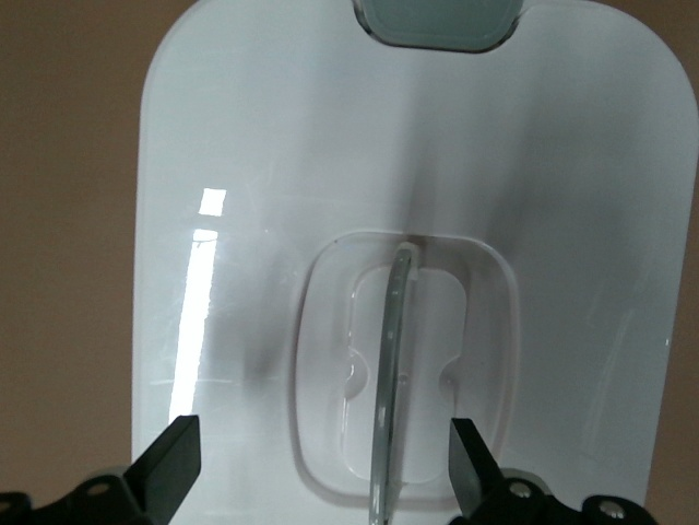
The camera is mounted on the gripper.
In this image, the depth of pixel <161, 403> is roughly 20.2 cm.
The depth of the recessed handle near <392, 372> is 19.8 cm.
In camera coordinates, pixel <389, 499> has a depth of 21.1 cm.
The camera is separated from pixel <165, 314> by 19.7 cm.
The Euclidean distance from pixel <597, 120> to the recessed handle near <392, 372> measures 14.8 cm.
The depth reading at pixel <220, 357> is 19.9 cm.
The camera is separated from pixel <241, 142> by 18.8 cm.
